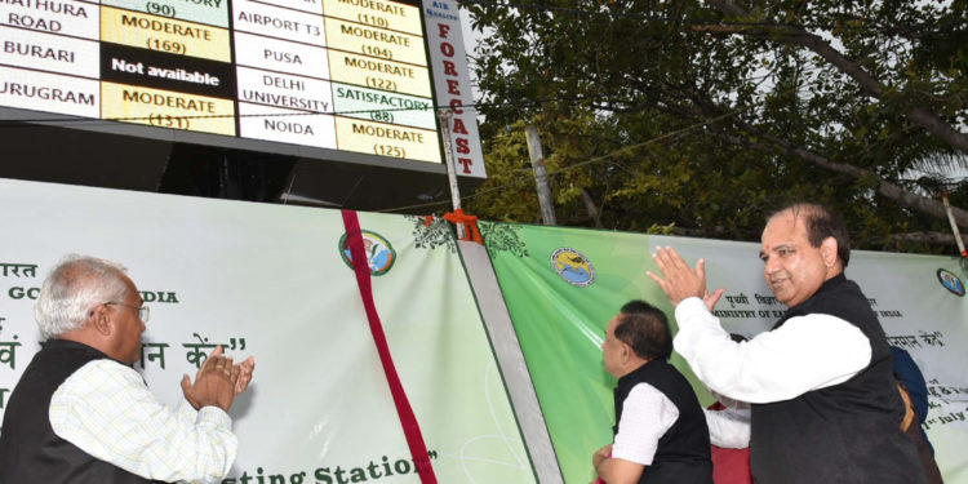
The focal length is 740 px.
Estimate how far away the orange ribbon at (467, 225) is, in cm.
343.8
